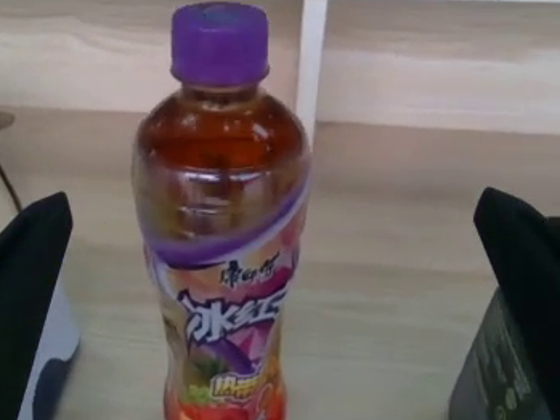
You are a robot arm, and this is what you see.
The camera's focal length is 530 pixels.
* **the spot at pixel (477, 10)/the spot at pixel (198, 412) closer to camera:** the spot at pixel (198, 412)
* **the spot at pixel (366, 72) z-depth:** 53.3 cm
* **line length the spot at pixel (477, 10) to the spot at pixel (366, 72):** 10.9 cm
* **viewer distance to the spot at pixel (138, 278):** 37.2 cm
* **the spot at pixel (324, 319) camera depth:** 35.1 cm
* **Distance (the spot at pixel (138, 278), the spot at pixel (111, 331)):** 4.9 cm
